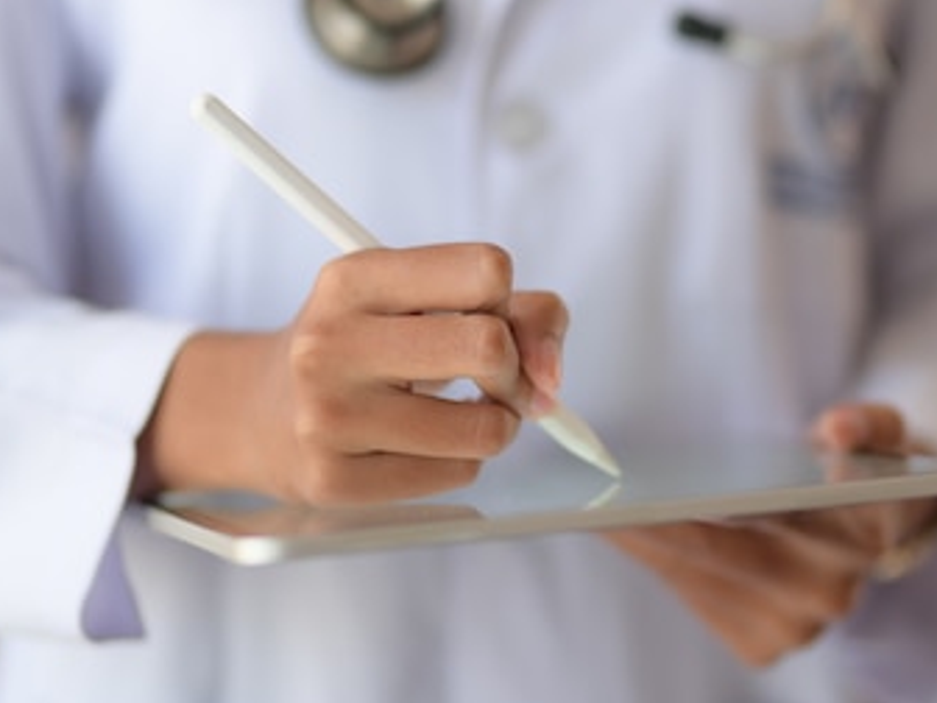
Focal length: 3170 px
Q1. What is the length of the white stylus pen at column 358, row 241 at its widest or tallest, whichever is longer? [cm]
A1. 15.8 cm

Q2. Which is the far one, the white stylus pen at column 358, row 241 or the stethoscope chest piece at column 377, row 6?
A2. The stethoscope chest piece

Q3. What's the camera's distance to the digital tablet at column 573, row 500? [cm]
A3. 89.7 cm

